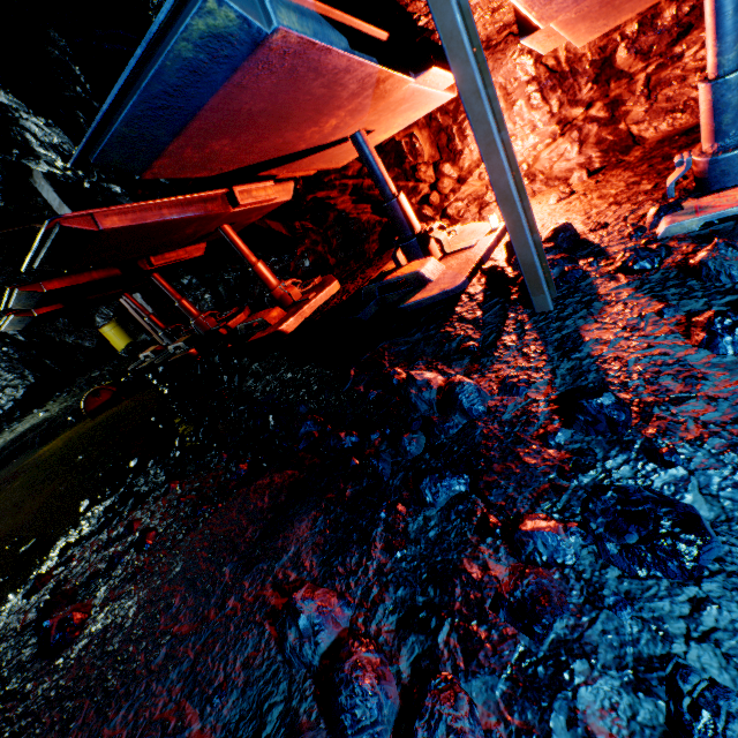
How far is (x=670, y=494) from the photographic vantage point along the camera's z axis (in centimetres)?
133

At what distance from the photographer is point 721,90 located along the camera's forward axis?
7.63 feet

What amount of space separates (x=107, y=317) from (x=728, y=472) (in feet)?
54.7

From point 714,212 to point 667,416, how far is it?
1668mm

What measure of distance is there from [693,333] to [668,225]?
117cm

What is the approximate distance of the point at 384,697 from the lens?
117cm

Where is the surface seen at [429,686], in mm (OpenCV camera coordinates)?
(189, 993, 1153)

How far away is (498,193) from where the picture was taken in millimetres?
2107

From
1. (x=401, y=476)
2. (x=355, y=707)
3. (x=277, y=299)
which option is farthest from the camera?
(x=277, y=299)

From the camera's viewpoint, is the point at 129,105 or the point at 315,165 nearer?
the point at 129,105

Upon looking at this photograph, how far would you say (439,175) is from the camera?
5.56 meters

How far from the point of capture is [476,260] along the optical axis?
3.53 meters

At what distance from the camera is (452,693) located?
43.9 inches

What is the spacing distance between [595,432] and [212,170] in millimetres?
3386

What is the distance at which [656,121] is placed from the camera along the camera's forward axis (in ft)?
13.9

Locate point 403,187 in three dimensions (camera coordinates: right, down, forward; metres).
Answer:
(0.56, -2.99, 6.08)

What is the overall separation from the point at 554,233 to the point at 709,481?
2.40 m

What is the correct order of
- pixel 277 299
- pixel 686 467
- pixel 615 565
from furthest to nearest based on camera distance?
pixel 277 299 > pixel 686 467 > pixel 615 565

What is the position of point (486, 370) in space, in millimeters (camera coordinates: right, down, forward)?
(744, 11, 2346)

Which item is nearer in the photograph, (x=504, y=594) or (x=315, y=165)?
(x=504, y=594)

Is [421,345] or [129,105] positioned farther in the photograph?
[421,345]

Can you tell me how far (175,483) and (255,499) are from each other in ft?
4.26

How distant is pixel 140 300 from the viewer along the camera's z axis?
11070mm
